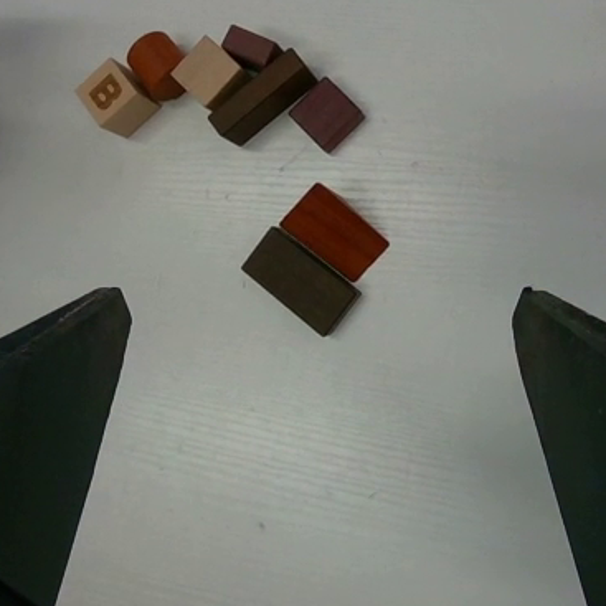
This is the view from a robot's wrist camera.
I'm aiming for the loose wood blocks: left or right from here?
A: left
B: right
A
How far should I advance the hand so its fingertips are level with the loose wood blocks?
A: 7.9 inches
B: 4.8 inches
A
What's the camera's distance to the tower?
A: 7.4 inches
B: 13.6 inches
B
